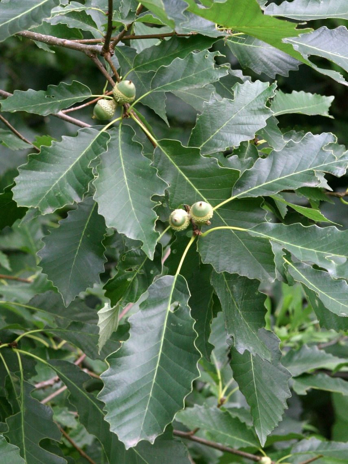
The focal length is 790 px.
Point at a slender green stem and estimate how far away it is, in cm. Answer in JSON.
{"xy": [224, 227], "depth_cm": 66.7}
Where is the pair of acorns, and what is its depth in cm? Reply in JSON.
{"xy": [194, 214], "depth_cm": 66.0}
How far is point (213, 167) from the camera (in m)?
0.67
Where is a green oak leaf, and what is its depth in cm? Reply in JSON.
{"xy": [152, 364], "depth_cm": 62.3}
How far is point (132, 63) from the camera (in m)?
0.74
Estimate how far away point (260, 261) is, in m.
0.65
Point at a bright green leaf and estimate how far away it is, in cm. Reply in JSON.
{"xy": [128, 189], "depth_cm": 64.6}
